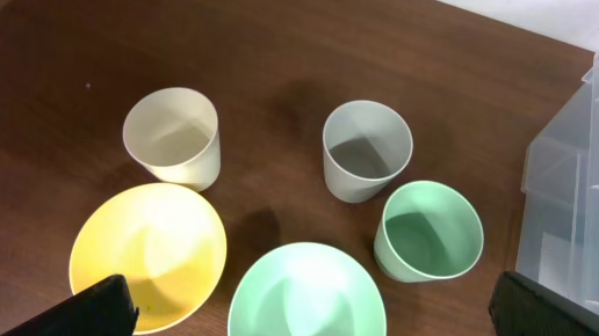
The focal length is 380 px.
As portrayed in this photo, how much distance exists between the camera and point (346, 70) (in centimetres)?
45.9

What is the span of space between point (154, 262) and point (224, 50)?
0.864 ft

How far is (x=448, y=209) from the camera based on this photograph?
1.032ft

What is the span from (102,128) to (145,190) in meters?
0.129

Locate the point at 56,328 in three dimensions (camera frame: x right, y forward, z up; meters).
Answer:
(-0.044, 0.071, -0.029)

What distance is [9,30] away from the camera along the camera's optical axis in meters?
0.473

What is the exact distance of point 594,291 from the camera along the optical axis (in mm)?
215

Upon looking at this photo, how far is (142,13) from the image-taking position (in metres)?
0.492

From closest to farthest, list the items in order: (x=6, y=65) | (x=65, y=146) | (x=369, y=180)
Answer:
(x=369, y=180) → (x=65, y=146) → (x=6, y=65)

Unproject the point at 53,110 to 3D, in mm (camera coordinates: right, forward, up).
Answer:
(-270, 423, 63)

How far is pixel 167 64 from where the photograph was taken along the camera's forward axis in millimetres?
456

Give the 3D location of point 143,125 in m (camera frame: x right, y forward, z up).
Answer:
(-0.136, 0.335, 0.037)

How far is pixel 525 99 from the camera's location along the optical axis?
44.7 cm

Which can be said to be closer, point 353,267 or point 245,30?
point 353,267

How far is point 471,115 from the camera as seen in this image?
0.434m

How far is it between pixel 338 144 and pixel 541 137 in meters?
0.216

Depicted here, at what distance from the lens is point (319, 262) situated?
328 mm

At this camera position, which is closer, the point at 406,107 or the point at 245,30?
the point at 406,107

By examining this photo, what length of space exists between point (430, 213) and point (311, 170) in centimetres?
12.7

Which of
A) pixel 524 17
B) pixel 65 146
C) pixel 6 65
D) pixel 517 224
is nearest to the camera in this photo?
pixel 517 224

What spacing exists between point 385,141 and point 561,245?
0.542 ft

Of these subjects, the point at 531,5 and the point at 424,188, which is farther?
the point at 531,5

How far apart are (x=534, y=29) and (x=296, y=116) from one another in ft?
1.177
